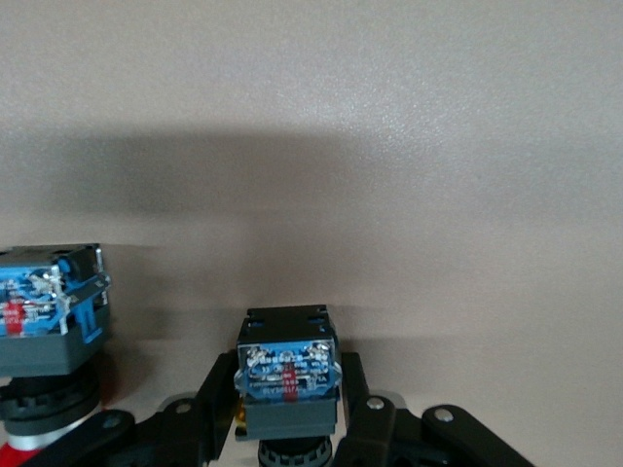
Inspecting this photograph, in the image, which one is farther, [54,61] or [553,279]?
[553,279]

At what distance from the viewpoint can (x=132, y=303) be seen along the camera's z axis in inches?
5.96

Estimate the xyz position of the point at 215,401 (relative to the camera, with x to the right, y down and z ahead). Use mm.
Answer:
(-33, 55, 124)

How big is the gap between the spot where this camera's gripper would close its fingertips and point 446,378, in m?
0.07

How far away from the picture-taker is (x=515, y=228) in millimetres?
151

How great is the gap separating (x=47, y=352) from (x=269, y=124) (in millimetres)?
108

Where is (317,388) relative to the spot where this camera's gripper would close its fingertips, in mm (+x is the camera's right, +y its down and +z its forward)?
(12, -6, -31)

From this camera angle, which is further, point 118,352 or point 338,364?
point 118,352

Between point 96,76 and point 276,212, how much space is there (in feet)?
0.26

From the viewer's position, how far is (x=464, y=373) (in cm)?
16.5

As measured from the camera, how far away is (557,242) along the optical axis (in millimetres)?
153

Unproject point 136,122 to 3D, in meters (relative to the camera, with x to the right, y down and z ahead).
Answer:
(-0.064, -0.041, 0.135)

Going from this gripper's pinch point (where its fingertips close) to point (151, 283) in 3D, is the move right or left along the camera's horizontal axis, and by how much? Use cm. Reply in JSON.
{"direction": "left", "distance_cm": 5.4}

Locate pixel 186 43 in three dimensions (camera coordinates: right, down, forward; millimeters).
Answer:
(-44, -67, 130)

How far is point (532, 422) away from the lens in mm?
173

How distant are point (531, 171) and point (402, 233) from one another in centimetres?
5.5

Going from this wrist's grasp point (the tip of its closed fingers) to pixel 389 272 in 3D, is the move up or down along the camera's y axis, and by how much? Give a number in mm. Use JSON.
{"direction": "up", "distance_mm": 44}

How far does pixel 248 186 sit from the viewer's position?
0.14 meters

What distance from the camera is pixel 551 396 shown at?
0.17 metres

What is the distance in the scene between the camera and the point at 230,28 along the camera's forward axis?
0.424 ft

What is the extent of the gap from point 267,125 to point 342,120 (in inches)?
1.08

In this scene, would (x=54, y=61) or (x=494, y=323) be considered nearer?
(x=54, y=61)

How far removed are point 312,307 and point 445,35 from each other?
0.11 m

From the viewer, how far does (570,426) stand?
0.17 m

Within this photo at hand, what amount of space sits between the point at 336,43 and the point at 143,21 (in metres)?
0.07
